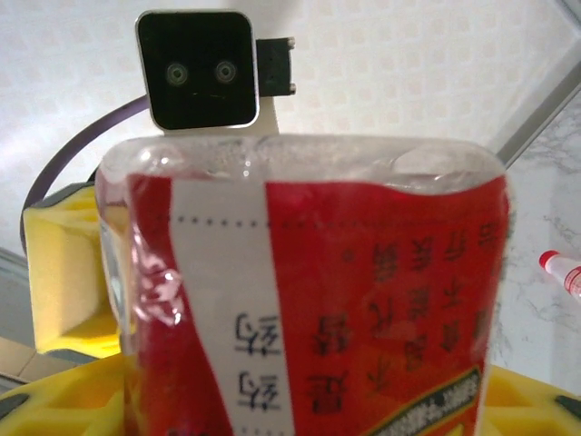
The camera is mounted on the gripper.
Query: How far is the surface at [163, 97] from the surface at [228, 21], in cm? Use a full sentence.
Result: The real-world distance between the surface at [163, 97] and the surface at [228, 21] is approximately 3.7 centimetres.
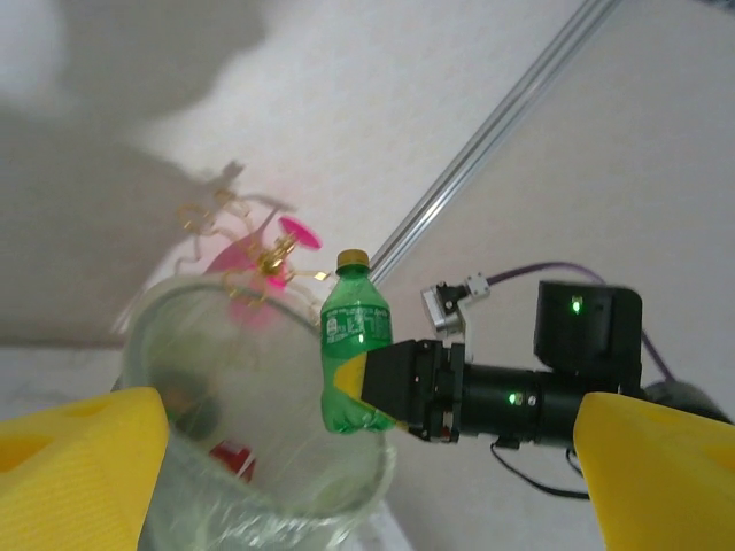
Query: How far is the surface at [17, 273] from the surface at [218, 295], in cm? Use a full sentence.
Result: The real-world distance between the surface at [17, 273] and the surface at [218, 295] is approximately 28.7 centimetres.
